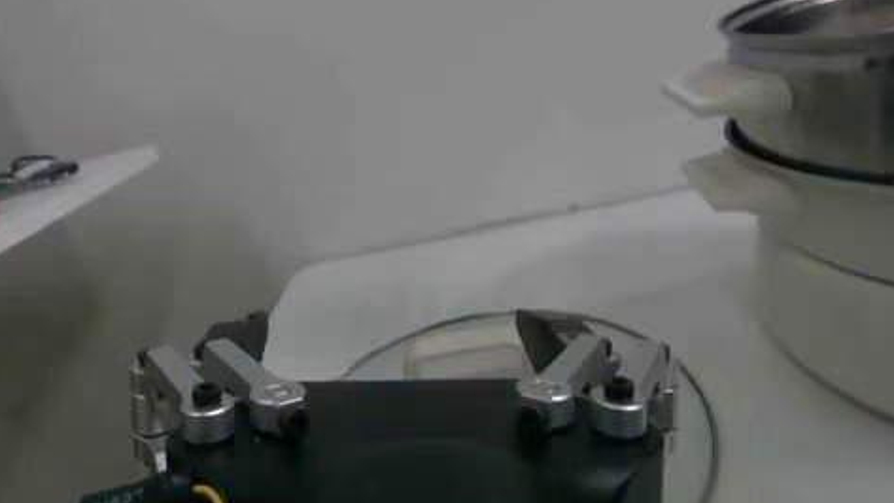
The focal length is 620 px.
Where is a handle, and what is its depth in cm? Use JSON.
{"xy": [722, 89], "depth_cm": 35.1}
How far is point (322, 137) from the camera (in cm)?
76.3
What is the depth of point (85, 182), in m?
0.569
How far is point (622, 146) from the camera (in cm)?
70.8
